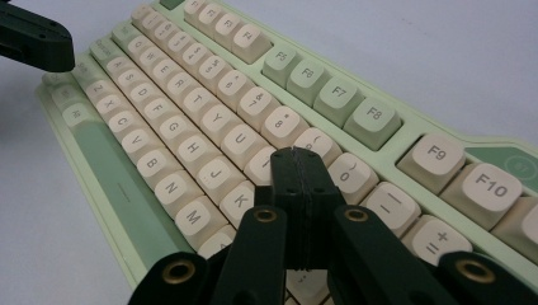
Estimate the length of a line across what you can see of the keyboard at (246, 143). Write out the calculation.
Physical size ≈ 23.4 cm
Edges: (59, 142), (531, 147)
Size in pixels = √((531 - 59)² + (147 - 142)²) = 472 px
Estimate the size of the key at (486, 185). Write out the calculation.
Physical size ≈ 1.8 cm
Edges: (466, 214), (498, 169)
Size in pixels = √((498 - 466)² + (214 - 169)²) = 55 px
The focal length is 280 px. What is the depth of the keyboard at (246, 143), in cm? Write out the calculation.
Distance from the camera = focal length × physical size / size in pixels = 280 × 23.4 / 472 = 13.9 cm
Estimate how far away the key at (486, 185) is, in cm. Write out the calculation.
Distance from the camera = focal length × physical size / size in pixels = 280 × 1.8 / 55 = 9.2 cm
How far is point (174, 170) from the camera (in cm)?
13.1
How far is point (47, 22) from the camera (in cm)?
15.0
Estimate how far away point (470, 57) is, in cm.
16.9
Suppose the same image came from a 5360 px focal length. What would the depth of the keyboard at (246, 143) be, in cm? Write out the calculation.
Distance from the camera = focal length × physical size / size in pixels = 5360 × 23.4 / 472 = 265.7 cm
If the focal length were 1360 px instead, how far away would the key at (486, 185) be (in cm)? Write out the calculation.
Distance from the camera = focal length × physical size / size in pixels = 1360 × 1.8 / 55 = 44.5 cm
